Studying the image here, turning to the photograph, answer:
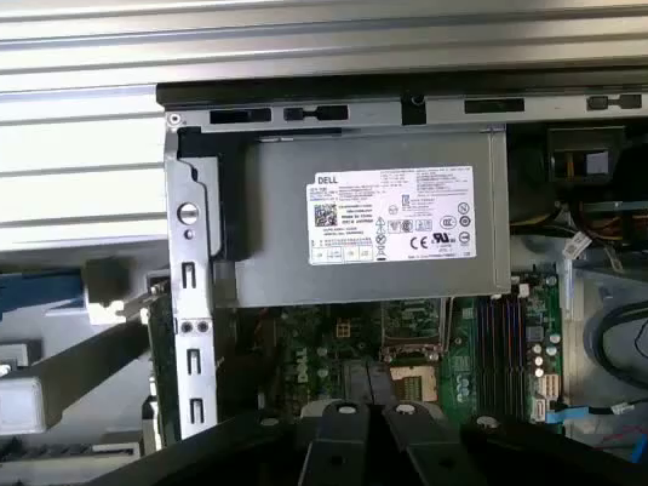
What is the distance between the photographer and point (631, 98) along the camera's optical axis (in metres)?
0.210

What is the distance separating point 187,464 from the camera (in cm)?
9.2

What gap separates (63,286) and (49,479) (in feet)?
0.577

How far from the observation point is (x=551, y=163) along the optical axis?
8.80 inches

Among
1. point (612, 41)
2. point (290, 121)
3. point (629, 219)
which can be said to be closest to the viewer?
point (290, 121)

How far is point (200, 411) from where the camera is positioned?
210mm

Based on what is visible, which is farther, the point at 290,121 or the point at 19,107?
the point at 19,107

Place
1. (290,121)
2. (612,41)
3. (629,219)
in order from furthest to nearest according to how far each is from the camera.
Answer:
(612,41)
(629,219)
(290,121)

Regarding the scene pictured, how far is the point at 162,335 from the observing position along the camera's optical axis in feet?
1.029

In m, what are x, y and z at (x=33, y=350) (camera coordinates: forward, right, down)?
(0.375, -0.228, 0.085)

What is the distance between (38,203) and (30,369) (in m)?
0.174

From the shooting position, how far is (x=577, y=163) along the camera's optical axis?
0.225m

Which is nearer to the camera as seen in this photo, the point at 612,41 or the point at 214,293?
the point at 214,293

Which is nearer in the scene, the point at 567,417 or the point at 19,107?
the point at 567,417

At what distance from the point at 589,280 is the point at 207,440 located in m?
0.360

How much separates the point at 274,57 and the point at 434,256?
0.752 ft

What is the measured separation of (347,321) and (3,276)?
8.74 inches

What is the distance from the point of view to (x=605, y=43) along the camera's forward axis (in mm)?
364

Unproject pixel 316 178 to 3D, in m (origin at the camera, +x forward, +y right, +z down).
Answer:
(0.222, -0.003, -0.030)

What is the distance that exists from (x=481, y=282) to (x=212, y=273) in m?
0.124

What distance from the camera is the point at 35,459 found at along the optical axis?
1.219ft

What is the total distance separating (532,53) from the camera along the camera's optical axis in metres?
0.366

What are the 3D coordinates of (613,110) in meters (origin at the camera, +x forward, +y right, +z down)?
(0.210, 0.130, -0.059)
